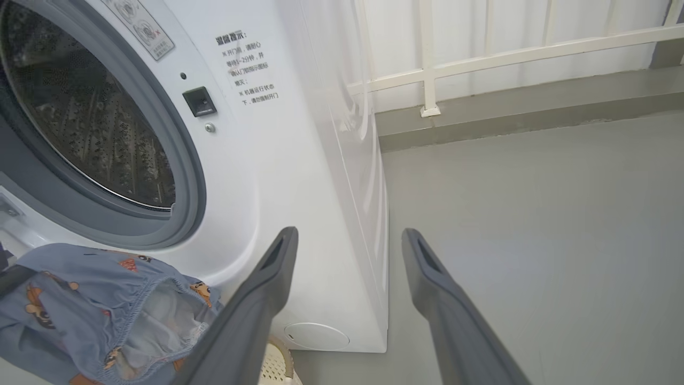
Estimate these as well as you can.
Of the point at (x=61, y=125) and the point at (x=342, y=303), the more distant from the viewpoint is the point at (x=61, y=125).
The image puts the point at (x=248, y=86) at a depth of 0.17 m.
Looking through the camera, the point at (x=636, y=223) is about 0.45 m away.
The image puts the point at (x=569, y=199) at a depth of 0.53 m.
